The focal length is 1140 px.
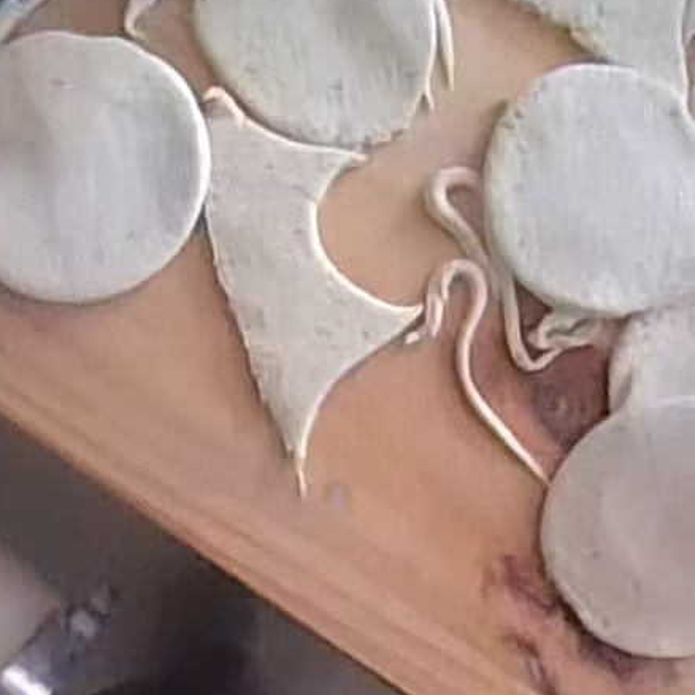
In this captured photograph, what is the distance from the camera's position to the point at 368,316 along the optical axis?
49.6cm

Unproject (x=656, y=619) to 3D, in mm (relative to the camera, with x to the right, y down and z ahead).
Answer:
(130, 116, 496)

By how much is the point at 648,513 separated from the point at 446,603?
9.3 cm

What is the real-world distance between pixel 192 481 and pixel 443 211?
0.160 meters

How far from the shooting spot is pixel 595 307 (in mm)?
500

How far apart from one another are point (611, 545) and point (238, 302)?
7.43 inches

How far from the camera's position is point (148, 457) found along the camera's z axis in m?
0.483

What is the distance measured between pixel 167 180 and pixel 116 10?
0.082m

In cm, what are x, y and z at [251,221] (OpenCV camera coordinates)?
(-4.2, -5.4, 49.1)

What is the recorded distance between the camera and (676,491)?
489mm

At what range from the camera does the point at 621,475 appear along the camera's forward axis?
491 mm

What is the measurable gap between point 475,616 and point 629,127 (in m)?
0.222

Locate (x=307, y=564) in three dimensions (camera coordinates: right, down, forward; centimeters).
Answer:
(-1.8, 9.3, 49.0)

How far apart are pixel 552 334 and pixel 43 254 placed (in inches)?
8.77

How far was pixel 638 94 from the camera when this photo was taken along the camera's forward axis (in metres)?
0.509

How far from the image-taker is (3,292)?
0.477m

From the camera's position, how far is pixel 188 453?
0.486 meters

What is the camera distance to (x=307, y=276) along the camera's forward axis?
1.616 feet
